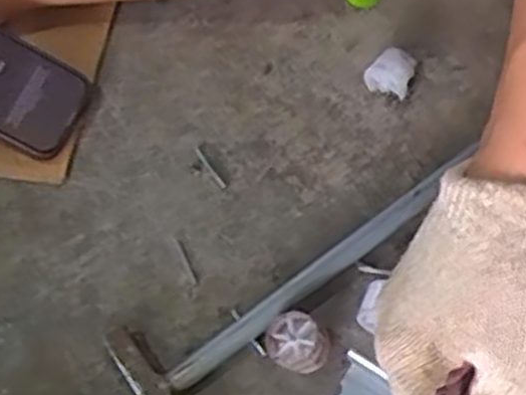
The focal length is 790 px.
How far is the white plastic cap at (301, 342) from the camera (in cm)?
49.1
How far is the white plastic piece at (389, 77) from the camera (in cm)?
58.2
